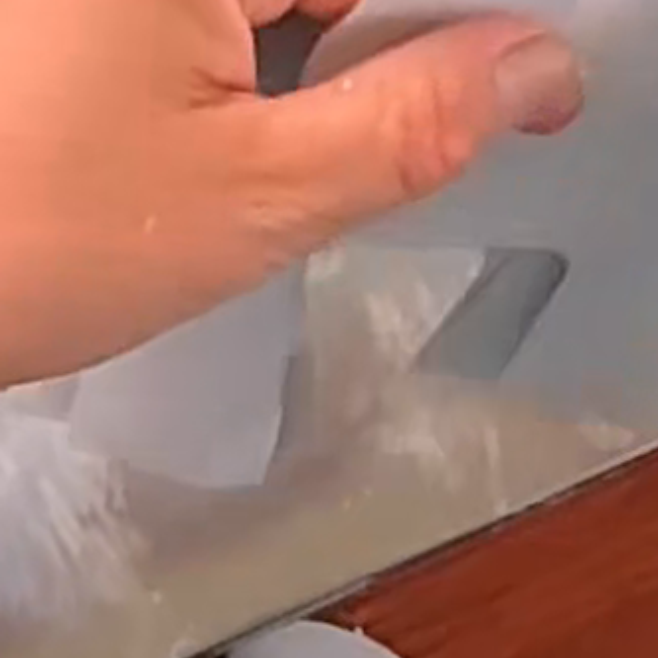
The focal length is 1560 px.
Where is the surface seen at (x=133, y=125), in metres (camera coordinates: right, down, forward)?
(-0.027, -0.028, 0.218)

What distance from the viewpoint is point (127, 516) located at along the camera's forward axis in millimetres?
425

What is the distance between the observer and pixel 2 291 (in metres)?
0.22

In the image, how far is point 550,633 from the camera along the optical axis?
603mm

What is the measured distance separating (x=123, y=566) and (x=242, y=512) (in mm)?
35

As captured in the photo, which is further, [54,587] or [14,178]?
[54,587]

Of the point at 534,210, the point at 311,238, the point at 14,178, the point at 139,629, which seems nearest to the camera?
the point at 14,178

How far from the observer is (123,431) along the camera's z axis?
1.036ft

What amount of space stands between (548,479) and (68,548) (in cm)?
13.4

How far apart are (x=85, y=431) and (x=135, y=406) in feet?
0.04

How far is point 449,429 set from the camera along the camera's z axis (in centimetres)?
43.7

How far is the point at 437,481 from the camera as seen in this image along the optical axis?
1.412ft

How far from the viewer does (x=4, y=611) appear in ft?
1.37

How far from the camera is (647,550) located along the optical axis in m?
0.61

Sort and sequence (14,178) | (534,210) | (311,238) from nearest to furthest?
(14,178) → (311,238) → (534,210)

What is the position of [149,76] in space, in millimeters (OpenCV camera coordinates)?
(-25, -34, 219)

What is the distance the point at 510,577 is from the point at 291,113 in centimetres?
40.6

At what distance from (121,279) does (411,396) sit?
0.23 meters

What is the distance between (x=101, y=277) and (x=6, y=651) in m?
0.22

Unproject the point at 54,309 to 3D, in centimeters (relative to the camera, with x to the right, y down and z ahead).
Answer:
(-3.9, -0.3, 22.1)

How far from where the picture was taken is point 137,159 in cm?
21.9

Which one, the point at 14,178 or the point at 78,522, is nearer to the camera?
the point at 14,178

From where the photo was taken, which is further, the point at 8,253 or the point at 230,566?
the point at 230,566
